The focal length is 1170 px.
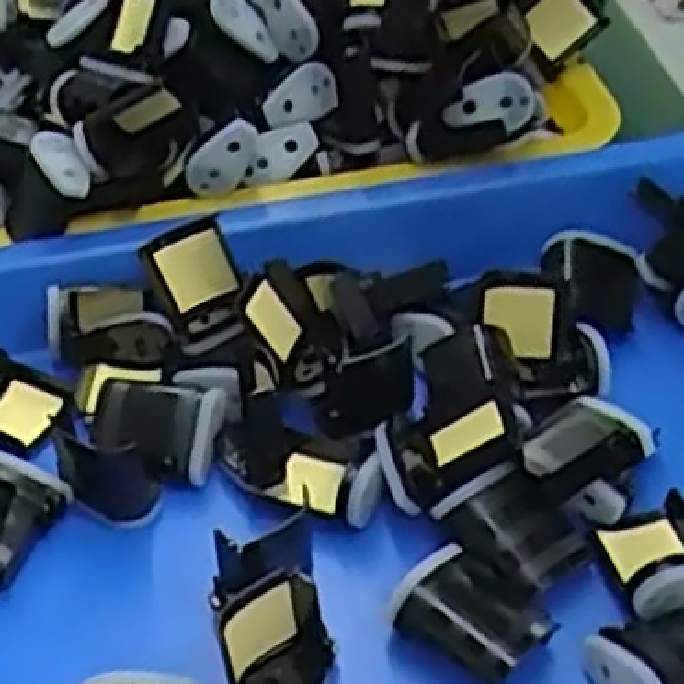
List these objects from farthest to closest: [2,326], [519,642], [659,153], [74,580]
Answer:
[659,153]
[2,326]
[74,580]
[519,642]

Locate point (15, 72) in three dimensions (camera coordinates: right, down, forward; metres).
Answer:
(-0.144, -0.119, 0.520)

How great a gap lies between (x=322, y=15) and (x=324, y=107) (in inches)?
1.48

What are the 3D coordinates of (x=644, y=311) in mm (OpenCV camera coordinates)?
(114, -11, 460)

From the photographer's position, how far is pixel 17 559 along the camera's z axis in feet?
1.222

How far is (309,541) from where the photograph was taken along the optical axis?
369 millimetres

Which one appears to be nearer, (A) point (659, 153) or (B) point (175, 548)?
(B) point (175, 548)

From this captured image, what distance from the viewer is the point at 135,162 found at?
46.1 cm

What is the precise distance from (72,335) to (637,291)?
21.6cm

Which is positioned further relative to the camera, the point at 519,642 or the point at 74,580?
the point at 74,580

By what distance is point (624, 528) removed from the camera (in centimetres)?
38.2

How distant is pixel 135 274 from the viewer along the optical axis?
1.433ft

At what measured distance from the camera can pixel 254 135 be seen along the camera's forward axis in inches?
18.55

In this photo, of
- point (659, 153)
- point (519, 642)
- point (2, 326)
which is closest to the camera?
point (519, 642)

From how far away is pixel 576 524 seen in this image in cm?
37.3

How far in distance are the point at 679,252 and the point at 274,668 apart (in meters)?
0.219

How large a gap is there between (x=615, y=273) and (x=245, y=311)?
15.0 cm

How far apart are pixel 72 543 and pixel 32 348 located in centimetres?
9.2

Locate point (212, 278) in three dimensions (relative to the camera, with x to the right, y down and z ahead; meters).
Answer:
(-0.048, -0.023, 0.437)

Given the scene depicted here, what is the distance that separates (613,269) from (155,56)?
0.203m

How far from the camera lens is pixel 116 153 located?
467mm

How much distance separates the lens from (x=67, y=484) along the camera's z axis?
38.7cm

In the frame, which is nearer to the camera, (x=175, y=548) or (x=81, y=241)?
(x=175, y=548)
